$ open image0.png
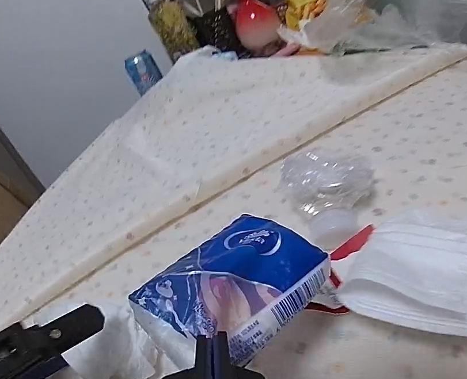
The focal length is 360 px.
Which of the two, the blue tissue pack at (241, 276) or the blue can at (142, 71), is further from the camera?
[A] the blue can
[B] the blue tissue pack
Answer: [A] the blue can
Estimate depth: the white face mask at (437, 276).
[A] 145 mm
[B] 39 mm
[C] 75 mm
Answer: [A] 145 mm
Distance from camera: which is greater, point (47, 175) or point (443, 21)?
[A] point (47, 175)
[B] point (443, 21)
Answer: [A] point (47, 175)
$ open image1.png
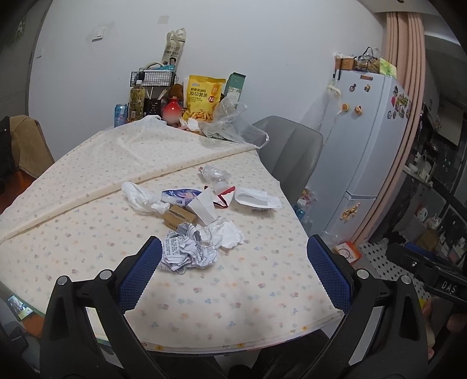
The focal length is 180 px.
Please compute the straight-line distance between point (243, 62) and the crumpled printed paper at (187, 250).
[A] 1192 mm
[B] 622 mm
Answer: [A] 1192 mm
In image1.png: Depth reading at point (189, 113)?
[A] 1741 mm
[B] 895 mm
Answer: [B] 895 mm
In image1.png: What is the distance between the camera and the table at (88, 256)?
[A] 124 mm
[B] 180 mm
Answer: [B] 180 mm
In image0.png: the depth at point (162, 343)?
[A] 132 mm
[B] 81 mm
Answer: [A] 132 mm
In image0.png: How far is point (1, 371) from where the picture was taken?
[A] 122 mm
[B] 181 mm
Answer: [A] 122 mm
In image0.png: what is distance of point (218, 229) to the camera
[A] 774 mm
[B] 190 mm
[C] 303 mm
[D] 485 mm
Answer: [C] 303 mm
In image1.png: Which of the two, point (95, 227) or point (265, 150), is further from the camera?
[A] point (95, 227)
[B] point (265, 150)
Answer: [B] point (265, 150)
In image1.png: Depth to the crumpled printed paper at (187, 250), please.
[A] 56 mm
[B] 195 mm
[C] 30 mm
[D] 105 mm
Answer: [B] 195 mm
